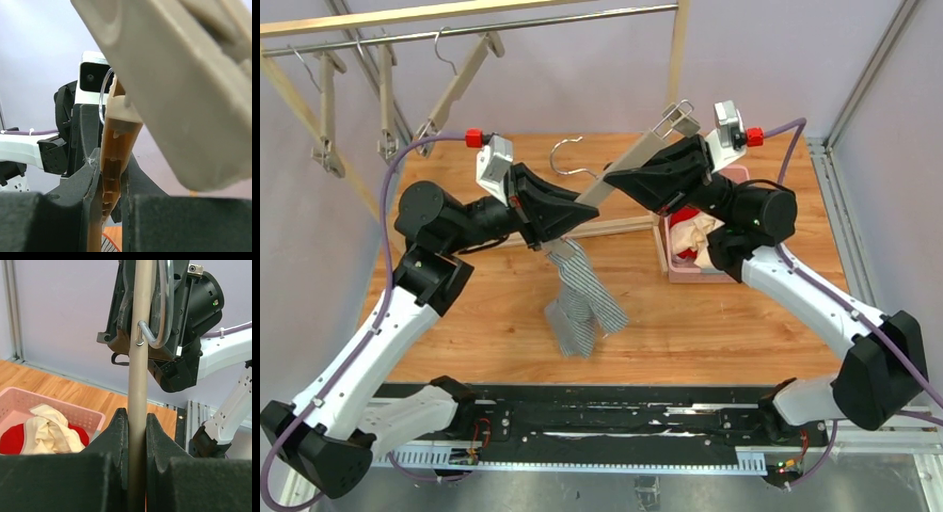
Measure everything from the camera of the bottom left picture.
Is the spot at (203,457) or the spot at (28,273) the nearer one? The spot at (203,457)
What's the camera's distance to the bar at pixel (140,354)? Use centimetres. 12.1 cm
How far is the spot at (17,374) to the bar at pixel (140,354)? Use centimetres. 82.3 cm
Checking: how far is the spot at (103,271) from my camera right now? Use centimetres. 72.2 cm
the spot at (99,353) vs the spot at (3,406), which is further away The spot at (99,353)
